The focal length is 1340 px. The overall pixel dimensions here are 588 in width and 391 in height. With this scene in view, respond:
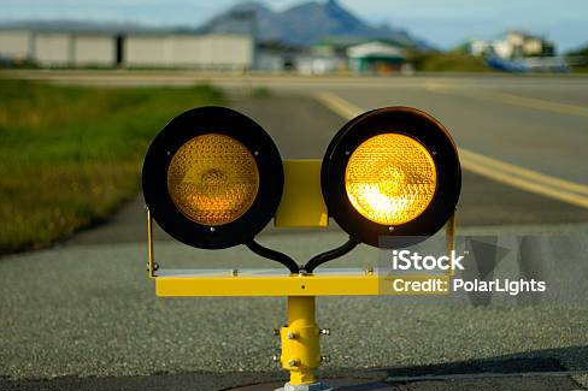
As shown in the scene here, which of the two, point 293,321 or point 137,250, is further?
point 137,250

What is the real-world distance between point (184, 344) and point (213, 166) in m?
2.07

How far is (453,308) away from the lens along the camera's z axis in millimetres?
7675

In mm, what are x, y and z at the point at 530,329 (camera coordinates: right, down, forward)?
(1221, 690, 6921)

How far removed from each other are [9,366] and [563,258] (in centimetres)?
379

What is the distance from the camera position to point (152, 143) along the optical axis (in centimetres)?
497

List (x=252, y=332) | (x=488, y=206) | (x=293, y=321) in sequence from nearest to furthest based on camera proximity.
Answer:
1. (x=293, y=321)
2. (x=252, y=332)
3. (x=488, y=206)

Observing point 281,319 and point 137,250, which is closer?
point 281,319

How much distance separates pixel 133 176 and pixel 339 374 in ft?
42.4

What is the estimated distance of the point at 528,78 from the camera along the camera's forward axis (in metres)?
76.0

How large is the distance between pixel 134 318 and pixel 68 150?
17646 mm

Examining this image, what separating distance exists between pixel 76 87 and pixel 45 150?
3312cm

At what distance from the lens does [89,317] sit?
8044 mm

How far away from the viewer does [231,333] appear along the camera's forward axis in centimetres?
721

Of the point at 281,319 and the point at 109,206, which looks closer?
the point at 281,319

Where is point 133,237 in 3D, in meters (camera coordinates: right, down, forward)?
(-1.50, 0.39, 12.56)

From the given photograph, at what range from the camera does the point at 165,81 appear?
70.2m

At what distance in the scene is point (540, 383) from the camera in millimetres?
5487

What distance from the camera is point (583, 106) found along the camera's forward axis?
38.5m

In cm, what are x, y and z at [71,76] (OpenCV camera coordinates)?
(-1288, -691, 7808)

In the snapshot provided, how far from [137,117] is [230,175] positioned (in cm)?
3126

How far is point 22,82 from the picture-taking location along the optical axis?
189 ft

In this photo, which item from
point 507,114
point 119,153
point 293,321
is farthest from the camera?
point 507,114
